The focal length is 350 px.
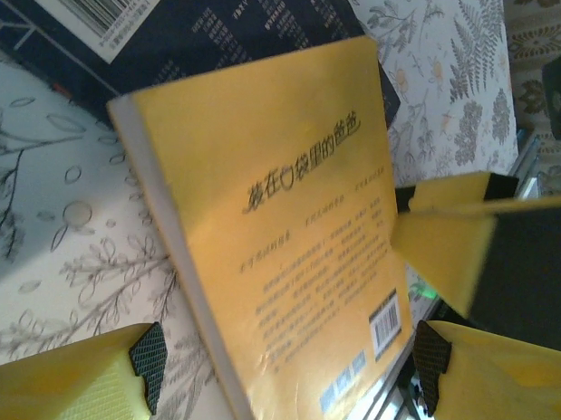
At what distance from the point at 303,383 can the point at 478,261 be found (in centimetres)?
11.1

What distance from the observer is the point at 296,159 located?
15.6 cm

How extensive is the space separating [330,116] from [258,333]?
0.344 ft

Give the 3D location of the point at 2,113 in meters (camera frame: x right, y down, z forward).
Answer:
(-0.085, -0.030, 0.108)

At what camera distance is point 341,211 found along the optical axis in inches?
7.17

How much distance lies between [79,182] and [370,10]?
0.198m

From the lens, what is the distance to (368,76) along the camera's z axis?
0.601 ft

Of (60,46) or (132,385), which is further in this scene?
(60,46)

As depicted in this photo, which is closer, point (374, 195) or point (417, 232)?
point (417, 232)

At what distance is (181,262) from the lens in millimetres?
133

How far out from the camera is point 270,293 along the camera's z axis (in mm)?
156

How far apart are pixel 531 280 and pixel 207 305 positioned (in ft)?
0.363

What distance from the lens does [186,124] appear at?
118 millimetres

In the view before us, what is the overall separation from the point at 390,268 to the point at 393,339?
0.055m

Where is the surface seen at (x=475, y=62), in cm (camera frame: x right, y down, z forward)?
(18.6, -14.1, 33.2)

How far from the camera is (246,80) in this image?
133 mm

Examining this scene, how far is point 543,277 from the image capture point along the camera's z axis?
0.108 m

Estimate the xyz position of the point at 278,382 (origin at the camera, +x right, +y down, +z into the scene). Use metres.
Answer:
(-0.001, 0.082, 0.167)

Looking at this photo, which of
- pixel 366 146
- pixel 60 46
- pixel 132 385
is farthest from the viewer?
pixel 366 146

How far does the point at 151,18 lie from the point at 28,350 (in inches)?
4.84

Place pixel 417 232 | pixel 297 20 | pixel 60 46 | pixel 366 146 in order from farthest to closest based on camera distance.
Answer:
pixel 366 146, pixel 297 20, pixel 417 232, pixel 60 46

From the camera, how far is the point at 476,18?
324mm
